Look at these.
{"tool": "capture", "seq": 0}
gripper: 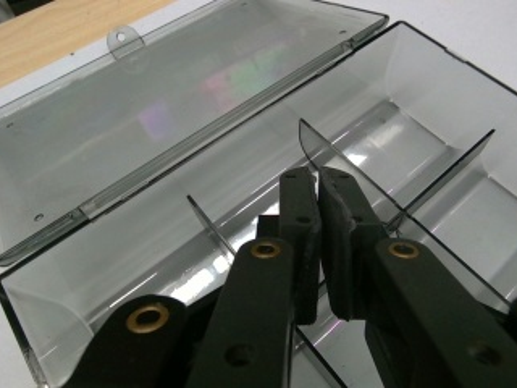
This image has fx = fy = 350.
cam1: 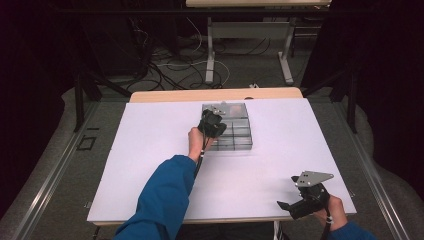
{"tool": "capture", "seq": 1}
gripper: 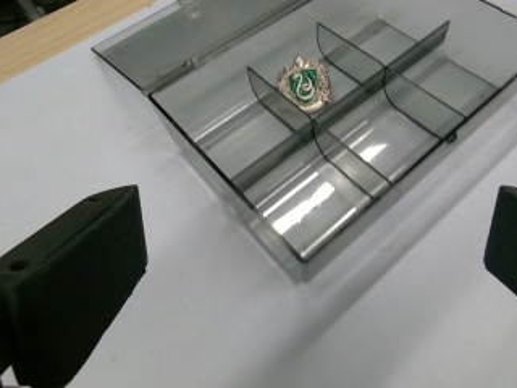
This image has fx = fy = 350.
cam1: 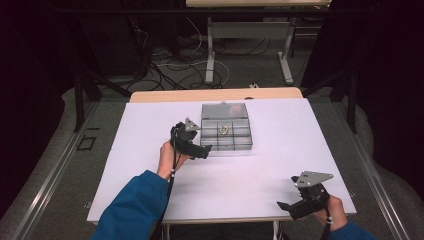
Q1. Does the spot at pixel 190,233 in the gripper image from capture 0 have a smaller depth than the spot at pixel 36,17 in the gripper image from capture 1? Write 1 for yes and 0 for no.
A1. 1

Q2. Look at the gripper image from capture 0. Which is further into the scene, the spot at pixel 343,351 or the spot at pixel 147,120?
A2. The spot at pixel 147,120.

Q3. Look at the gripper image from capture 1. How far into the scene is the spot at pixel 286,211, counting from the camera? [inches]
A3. About 7 inches.

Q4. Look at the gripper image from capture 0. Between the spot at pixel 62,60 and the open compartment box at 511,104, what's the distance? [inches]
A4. About 9 inches.

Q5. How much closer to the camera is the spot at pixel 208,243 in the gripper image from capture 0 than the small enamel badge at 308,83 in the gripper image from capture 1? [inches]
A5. 3 inches.

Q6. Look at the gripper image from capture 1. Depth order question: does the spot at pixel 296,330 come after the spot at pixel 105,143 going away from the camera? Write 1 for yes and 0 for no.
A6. 0

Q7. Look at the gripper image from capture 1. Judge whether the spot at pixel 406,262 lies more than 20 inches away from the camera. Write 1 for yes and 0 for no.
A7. 0

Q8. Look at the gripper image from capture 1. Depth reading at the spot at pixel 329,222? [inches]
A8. About 7 inches.

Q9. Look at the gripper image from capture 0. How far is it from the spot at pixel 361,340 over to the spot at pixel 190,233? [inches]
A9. About 3 inches.

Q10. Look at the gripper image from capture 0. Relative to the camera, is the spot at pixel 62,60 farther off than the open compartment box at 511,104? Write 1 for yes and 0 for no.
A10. 1

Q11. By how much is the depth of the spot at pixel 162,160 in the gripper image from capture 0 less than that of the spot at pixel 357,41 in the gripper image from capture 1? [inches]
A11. 5 inches.

